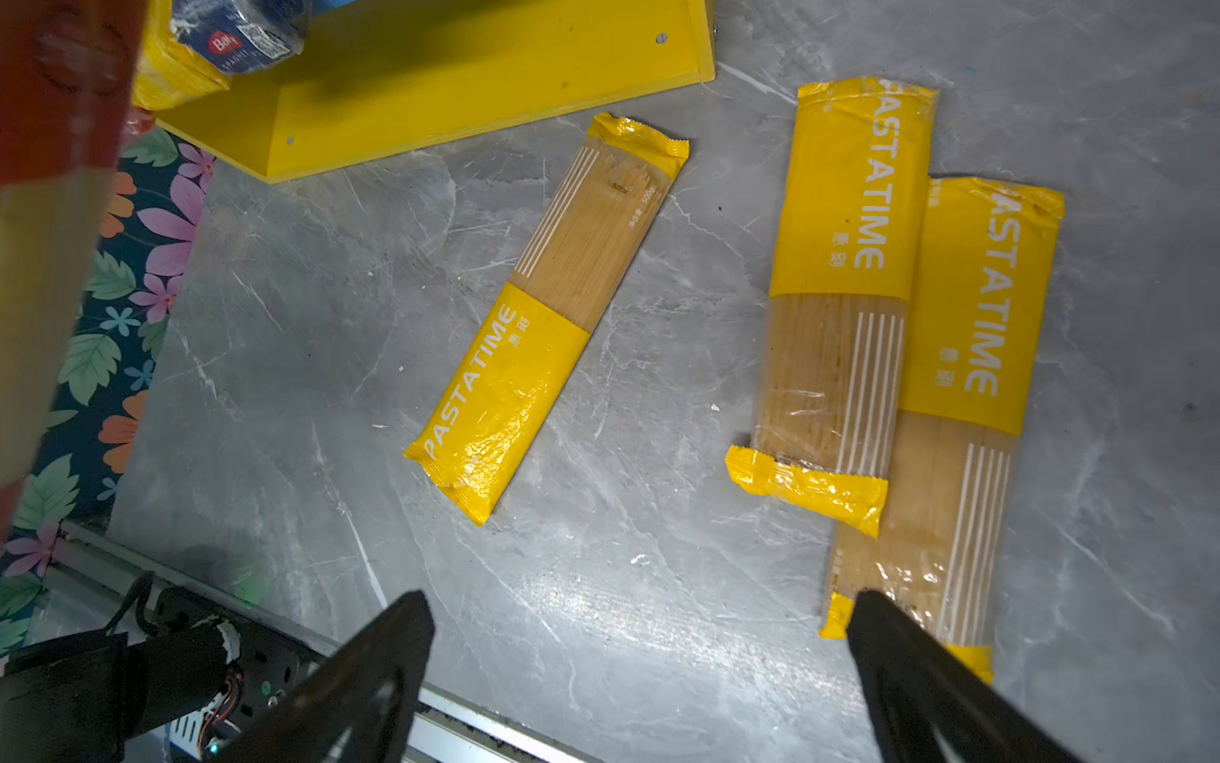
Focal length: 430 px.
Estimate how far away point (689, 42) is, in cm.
34.7
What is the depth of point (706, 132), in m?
0.344
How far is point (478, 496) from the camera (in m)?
0.331
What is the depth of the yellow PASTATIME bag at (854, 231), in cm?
25.7
